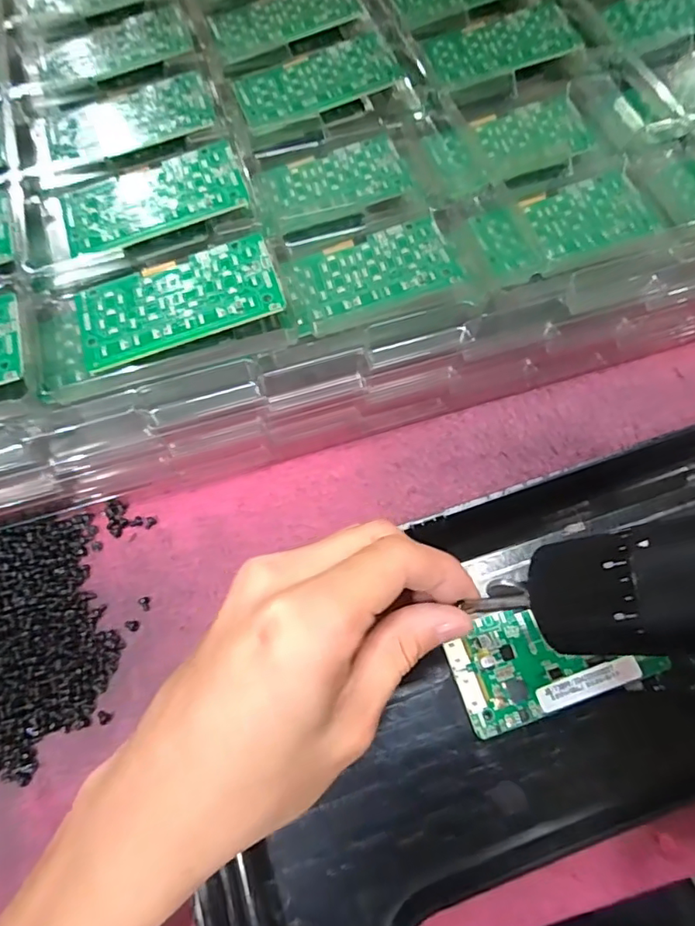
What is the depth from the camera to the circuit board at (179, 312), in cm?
25.4
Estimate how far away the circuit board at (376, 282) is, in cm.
27.6
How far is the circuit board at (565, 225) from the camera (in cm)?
29.1
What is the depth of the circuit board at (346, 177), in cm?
30.4
